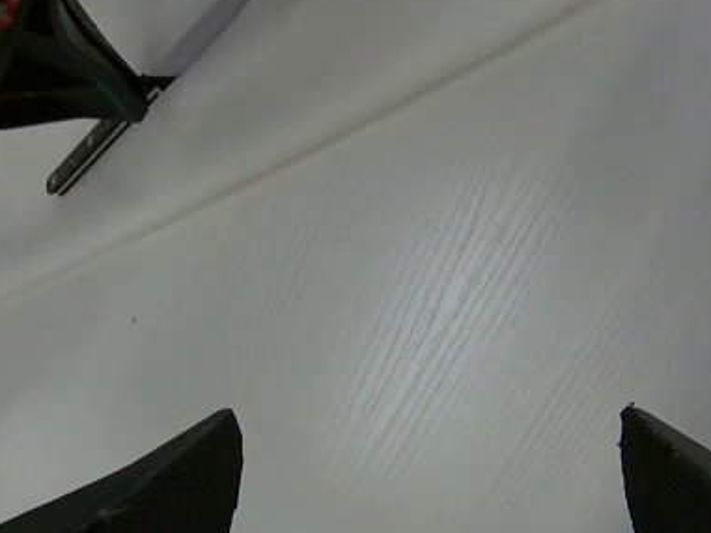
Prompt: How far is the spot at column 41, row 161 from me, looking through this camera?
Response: approx. 46.5 cm

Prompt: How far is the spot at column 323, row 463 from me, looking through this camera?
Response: approx. 35.9 cm

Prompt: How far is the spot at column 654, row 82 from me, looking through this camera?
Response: approx. 28.5 cm

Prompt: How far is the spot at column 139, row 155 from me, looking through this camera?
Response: approx. 42.5 cm

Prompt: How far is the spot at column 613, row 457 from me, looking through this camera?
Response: approx. 28.7 cm

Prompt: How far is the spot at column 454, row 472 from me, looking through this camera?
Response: approx. 32.3 cm

